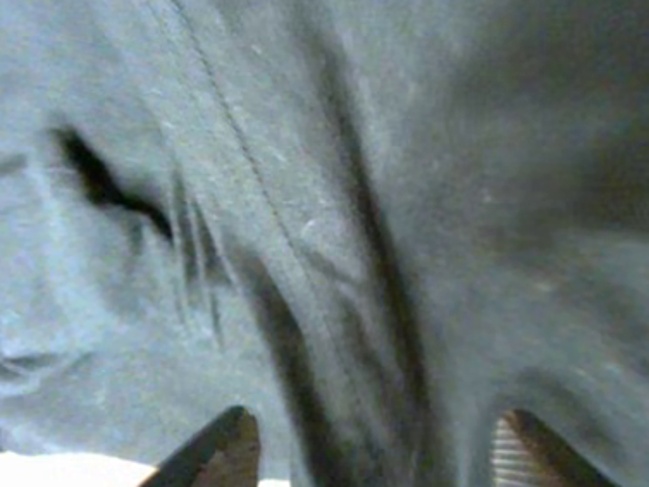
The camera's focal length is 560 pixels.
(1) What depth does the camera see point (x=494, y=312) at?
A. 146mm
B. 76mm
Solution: A. 146mm
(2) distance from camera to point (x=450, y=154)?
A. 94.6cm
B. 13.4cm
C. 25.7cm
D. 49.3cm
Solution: B. 13.4cm
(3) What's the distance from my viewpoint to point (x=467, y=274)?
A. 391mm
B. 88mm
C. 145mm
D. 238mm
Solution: C. 145mm
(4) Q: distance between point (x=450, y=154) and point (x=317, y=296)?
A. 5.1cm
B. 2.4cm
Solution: A. 5.1cm
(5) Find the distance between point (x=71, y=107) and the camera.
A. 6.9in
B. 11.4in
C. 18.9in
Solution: A. 6.9in
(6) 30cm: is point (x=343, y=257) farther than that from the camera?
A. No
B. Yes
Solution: A. No
